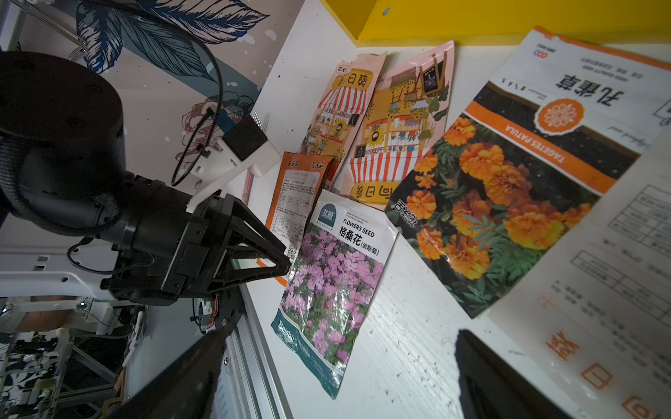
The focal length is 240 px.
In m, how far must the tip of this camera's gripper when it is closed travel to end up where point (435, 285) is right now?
0.120

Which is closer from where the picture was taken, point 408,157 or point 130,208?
point 130,208

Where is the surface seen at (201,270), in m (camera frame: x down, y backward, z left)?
(0.050, -0.200, 0.115)

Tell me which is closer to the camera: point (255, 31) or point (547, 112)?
point (547, 112)

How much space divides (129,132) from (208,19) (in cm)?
28.7

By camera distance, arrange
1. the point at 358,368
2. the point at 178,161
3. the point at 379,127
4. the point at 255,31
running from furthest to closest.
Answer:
the point at 178,161 → the point at 255,31 → the point at 379,127 → the point at 358,368

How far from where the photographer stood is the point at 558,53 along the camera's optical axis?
16.5 centimetres

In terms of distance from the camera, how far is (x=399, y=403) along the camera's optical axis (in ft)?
0.596

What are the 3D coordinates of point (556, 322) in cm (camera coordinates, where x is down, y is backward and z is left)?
(6.2, -13.6, -12.7)

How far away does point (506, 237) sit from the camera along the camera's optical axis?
0.533 feet

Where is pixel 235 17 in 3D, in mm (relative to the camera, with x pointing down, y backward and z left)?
(-390, -519, 224)

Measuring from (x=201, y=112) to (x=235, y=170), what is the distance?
479mm

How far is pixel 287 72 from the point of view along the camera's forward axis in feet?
1.565

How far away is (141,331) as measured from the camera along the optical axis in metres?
0.659

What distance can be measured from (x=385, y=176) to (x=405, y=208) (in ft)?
0.141

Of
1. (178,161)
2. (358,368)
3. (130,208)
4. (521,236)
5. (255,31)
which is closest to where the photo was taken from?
(521,236)

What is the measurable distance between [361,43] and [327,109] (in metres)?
0.095

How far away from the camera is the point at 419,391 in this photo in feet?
0.573

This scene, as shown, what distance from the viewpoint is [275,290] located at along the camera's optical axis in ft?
1.061

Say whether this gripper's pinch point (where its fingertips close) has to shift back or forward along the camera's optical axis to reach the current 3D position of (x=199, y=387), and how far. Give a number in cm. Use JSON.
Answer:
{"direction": "back", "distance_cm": 2.4}

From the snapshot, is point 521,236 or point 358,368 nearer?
point 521,236

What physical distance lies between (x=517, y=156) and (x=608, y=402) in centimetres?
13.5

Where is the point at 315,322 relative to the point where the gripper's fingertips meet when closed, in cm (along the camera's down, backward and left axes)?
(6.2, -15.0, 2.3)

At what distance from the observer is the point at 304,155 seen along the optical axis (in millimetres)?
349

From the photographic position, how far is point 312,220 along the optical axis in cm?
28.7

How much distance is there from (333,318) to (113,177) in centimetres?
20.7

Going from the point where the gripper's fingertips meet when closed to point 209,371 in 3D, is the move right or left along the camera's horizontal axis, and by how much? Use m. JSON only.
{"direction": "left", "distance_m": 0.042}
